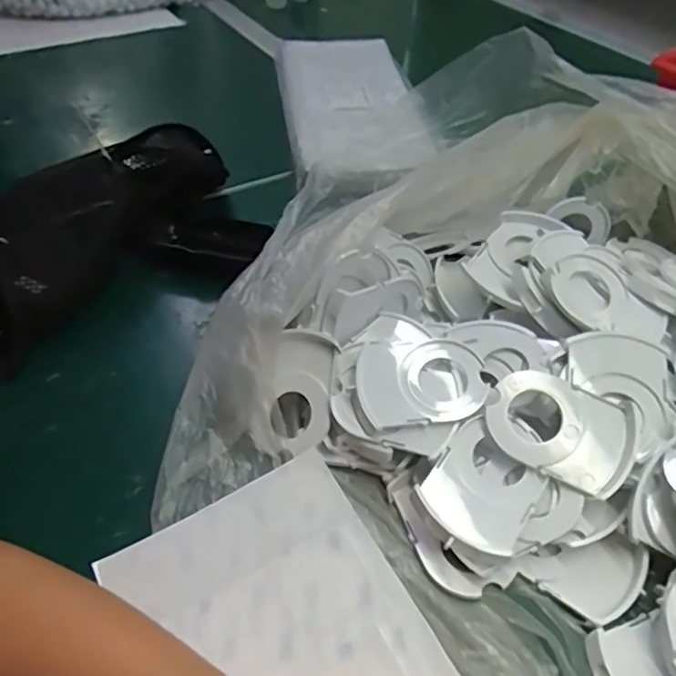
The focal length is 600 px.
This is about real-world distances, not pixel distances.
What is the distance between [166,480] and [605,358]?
266mm

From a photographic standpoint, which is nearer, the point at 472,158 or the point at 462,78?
the point at 472,158

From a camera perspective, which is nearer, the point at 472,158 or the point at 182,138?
the point at 472,158

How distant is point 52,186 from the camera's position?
1.704 ft

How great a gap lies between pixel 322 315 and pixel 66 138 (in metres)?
0.51

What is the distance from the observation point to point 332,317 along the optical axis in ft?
1.26

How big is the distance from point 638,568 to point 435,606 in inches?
4.25

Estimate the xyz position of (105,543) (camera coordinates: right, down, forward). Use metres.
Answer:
(-0.131, 0.116, 0.337)

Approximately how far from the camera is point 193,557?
32.7 centimetres

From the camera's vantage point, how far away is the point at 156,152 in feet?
1.72

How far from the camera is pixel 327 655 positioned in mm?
292

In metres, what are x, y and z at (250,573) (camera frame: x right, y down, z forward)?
(-0.047, 0.127, 0.321)

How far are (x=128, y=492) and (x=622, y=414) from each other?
291 mm

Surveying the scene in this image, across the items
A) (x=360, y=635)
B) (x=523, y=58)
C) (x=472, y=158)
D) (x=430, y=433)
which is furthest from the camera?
(x=523, y=58)

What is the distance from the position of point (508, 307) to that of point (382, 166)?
0.21 metres

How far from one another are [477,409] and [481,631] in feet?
0.38

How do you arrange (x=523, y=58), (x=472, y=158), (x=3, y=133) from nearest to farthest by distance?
(x=472, y=158), (x=523, y=58), (x=3, y=133)

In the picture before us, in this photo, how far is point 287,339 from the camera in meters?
0.38

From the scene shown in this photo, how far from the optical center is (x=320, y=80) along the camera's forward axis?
691 millimetres

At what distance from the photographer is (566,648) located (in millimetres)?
289

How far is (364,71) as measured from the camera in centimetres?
70.5

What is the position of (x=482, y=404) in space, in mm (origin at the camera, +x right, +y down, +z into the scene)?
(83, 38, 345)

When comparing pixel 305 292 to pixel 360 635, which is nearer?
pixel 360 635
